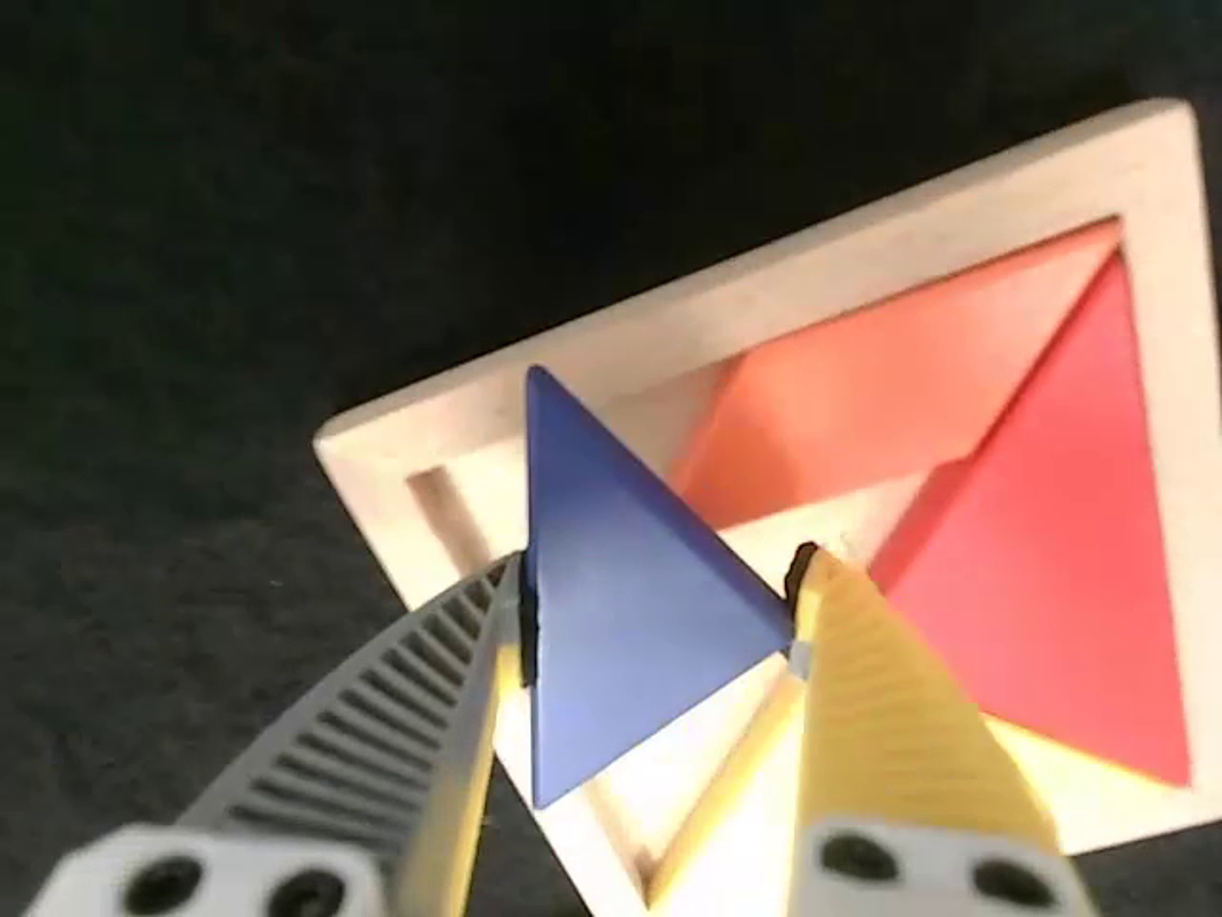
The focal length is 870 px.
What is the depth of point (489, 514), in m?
0.13
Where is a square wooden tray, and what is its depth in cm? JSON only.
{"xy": [764, 287], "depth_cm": 11.2}
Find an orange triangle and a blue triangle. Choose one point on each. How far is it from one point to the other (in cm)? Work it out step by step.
Orange triangle: at (860, 402), depth ≈ 12.0 cm
Blue triangle: at (611, 612), depth ≈ 10.9 cm
Offset across the image ≈ 4.4 cm
Depth offset = 12.0 - 10.9 = 1.1 cm
Distance = √(offset across the image² + depth offset²) = √(4.4² + 1.1²) = 4.5 cm
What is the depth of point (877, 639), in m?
0.10
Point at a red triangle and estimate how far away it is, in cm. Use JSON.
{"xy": [1070, 554], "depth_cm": 12.9}
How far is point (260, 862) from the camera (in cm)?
7.0
